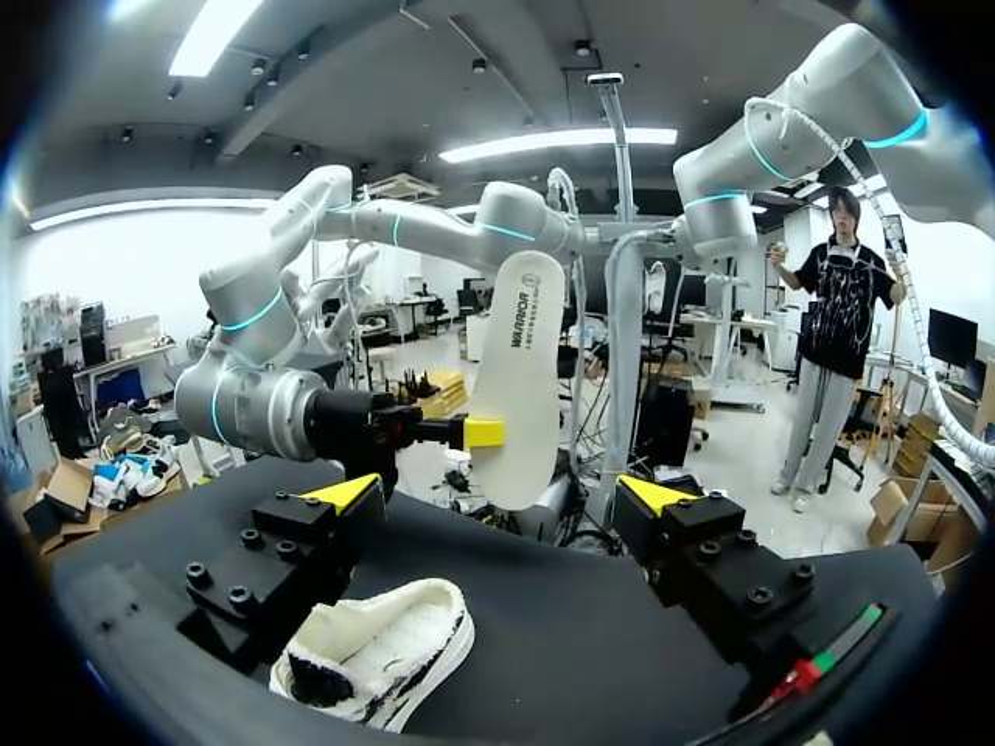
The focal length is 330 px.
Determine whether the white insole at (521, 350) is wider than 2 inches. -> Yep.
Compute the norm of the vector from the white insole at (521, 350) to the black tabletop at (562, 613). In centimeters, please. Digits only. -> 26.4
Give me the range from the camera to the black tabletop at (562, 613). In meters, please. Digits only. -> 0.249
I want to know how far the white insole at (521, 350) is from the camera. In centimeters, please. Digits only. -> 30.0
